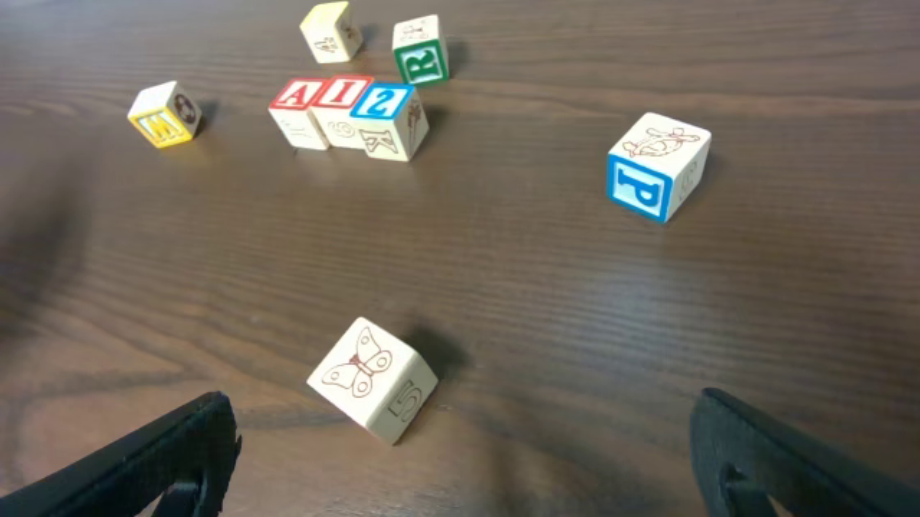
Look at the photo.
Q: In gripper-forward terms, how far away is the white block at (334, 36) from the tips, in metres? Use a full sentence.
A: Moving straight along its axis, the tool tip reaches the level of the white block at (334, 36) after 0.292 m.
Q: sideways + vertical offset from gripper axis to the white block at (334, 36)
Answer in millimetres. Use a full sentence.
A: The alignment correction needed for the white block at (334, 36) in the gripper's frame is 88 mm to the left and 76 mm up.
